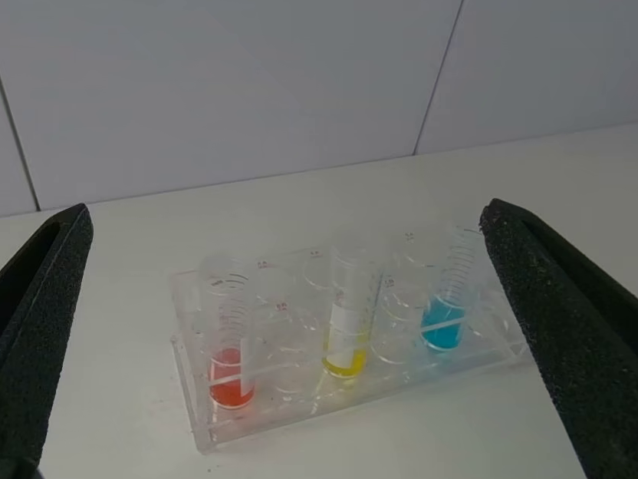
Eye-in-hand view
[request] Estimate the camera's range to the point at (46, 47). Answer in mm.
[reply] It's about 343 mm away.
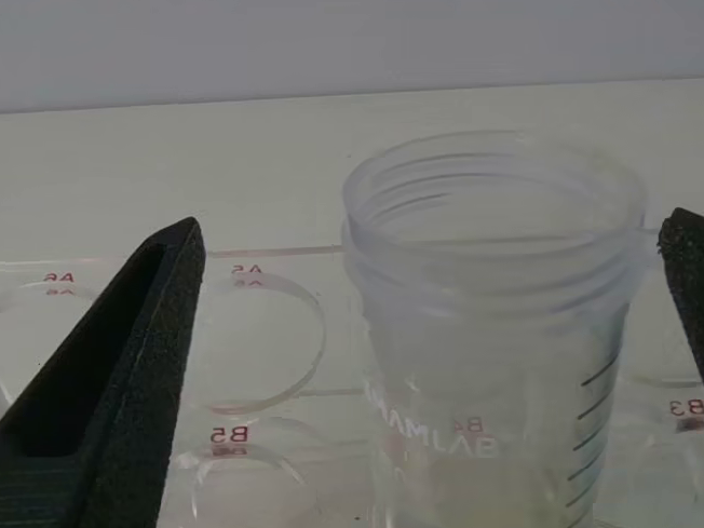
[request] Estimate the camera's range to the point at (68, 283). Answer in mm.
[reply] It's about 238 mm away.
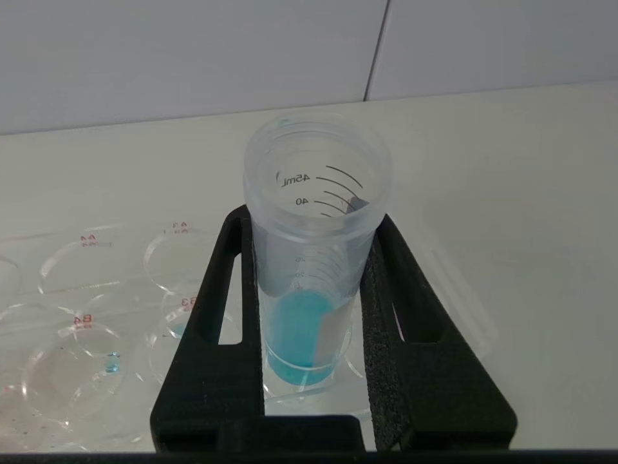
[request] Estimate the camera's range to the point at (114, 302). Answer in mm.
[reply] It's about 221 mm away.
